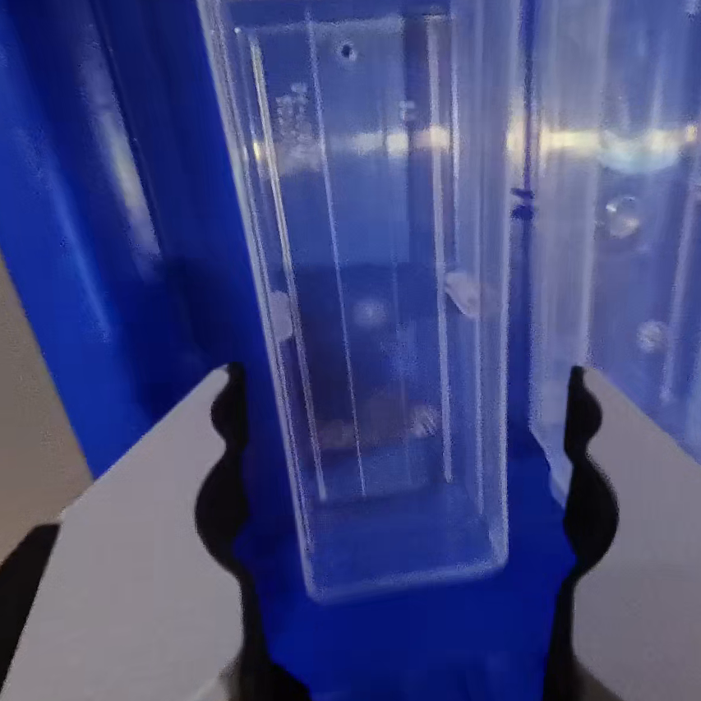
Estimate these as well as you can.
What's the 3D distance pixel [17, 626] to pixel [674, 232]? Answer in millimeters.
185 mm
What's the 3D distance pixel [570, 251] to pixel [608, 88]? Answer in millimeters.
41 mm
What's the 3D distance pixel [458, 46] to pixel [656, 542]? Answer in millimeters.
130 mm
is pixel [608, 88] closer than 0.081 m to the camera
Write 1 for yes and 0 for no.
0
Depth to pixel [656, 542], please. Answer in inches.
3.2 in
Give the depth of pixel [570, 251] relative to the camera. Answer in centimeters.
18.8 cm
